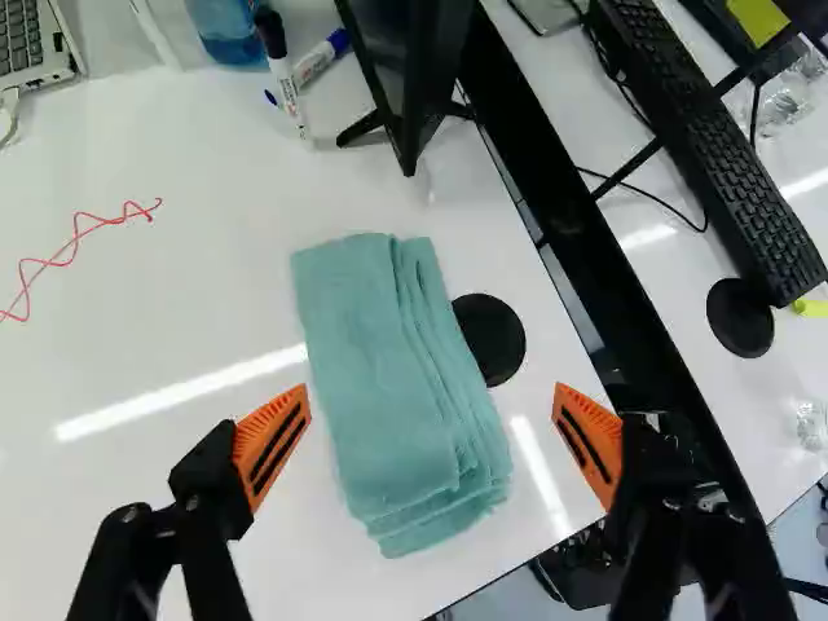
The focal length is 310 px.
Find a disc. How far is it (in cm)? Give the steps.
Location: (496, 342)
Opposite edges: (475, 293), (513, 374)
Apparent size = sqrt((513 - 475)**2 + (374 - 293)**2) = 89 px
Actual size ~ 8.5 cm
Depth = focal length * actual size / apparent size = 310 * 8.5 / 89 = 29.6 cm
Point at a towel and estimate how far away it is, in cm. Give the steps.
Location: (374, 387)
Opposite edges: (356, 234), (446, 538)
Apparent size = sqrt((446 - 356)**2 + (538 - 234)**2) = 317 px
Actual size ~ 25.0 cm
Depth = focal length * actual size / apparent size = 310 * 25.0 / 317 = 24.4 cm
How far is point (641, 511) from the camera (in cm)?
10.4
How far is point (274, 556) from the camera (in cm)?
23.4
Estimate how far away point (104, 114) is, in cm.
29.5
